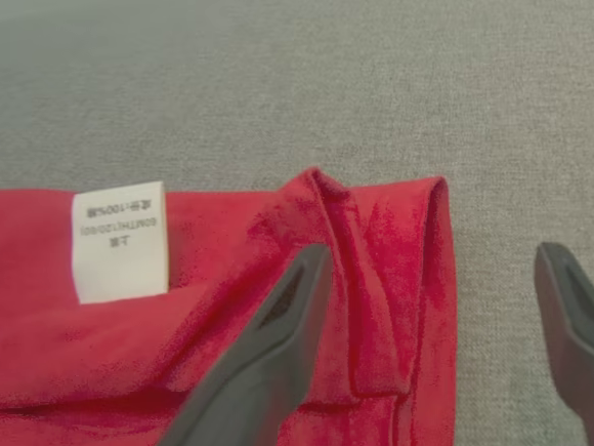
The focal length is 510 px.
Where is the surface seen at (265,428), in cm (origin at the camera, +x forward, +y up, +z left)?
(7.4, -2.8, 0.4)

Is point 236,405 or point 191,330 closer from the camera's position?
point 236,405

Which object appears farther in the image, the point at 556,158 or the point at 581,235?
the point at 556,158

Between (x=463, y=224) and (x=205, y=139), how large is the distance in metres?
0.128

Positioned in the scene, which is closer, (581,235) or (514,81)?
(581,235)

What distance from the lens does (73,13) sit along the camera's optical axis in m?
0.444

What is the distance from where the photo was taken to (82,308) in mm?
151

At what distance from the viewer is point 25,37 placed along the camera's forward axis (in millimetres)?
425

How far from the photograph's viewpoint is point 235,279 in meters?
0.129

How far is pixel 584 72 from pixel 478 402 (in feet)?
0.521

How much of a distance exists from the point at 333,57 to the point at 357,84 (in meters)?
0.035

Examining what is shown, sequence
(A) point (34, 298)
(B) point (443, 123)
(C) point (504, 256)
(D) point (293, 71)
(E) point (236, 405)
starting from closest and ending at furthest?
1. (E) point (236, 405)
2. (C) point (504, 256)
3. (A) point (34, 298)
4. (B) point (443, 123)
5. (D) point (293, 71)

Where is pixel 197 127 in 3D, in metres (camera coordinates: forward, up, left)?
(0.248, 0.044, 0.045)

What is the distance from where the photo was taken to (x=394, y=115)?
0.702ft

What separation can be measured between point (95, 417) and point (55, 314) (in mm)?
30

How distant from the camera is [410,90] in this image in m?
0.225

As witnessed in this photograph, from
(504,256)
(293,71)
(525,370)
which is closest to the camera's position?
(525,370)

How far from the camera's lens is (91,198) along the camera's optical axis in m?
0.155

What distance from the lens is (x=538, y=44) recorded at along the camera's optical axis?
227 mm

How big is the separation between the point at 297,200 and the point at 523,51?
6.57 inches

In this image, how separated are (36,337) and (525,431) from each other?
0.128 meters

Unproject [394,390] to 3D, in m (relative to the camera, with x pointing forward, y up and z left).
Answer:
(0.115, -0.038, -0.022)

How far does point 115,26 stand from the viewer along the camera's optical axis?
38.8cm
